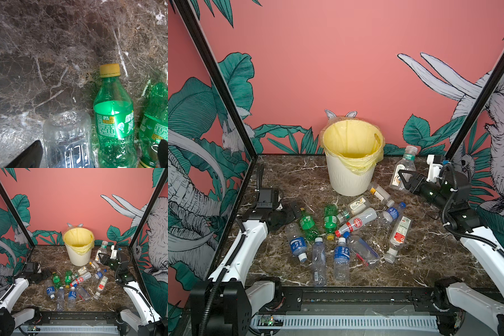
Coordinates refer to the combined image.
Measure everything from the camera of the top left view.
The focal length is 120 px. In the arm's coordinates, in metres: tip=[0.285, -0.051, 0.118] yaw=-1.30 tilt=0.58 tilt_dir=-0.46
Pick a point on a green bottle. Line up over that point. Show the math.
Green bottle: at (113, 122)
Going straight down, the gripper lands at: (80, 122)
Error right in the picture ≈ 0.044 m
Error up in the picture ≈ -0.007 m
Picture right, in the arm's axes = (cos(yaw), sin(yaw)) = (cos(-1.30), sin(-1.30)) = (0.267, -0.964)
Picture up, in the arm's axes = (-sin(yaw), cos(yaw)) = (0.964, 0.267)
Move = error right × picture right + error up × picture up = 0.044 × (0.267, -0.964) + (-0.007) × (0.964, 0.267) = (0.005, -0.044) m
Goal = tip + move = (0.285, -0.051) + (0.005, -0.044) = (0.290, -0.095) m
Distance to move = √(0.005² + (-0.044)²) = 0.044 m
Lined up before the move (within 0.02 m)? 0.044 ≥ 0.02, so no
